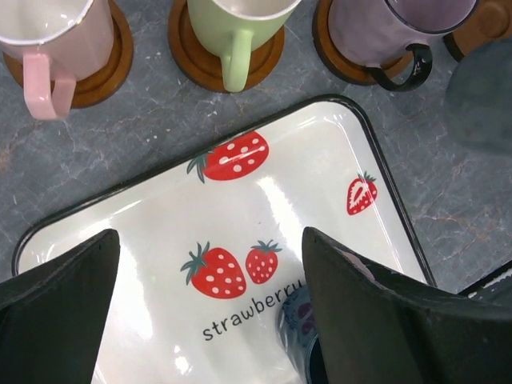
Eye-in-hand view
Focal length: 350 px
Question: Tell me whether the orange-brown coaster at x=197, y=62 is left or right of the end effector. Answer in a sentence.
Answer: To line up with the orange-brown coaster at x=197, y=62, the gripper must shift left.

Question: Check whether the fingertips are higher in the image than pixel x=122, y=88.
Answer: No.

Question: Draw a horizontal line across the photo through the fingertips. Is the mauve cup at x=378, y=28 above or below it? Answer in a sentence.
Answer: In the photo, the mauve cup at x=378, y=28 is above the fingertips.

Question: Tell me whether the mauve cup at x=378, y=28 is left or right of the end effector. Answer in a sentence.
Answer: To line up with the mauve cup at x=378, y=28, the gripper must shift right.

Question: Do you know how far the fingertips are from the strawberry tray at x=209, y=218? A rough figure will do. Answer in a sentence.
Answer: The separation between the fingertips and the strawberry tray measures 18 cm.

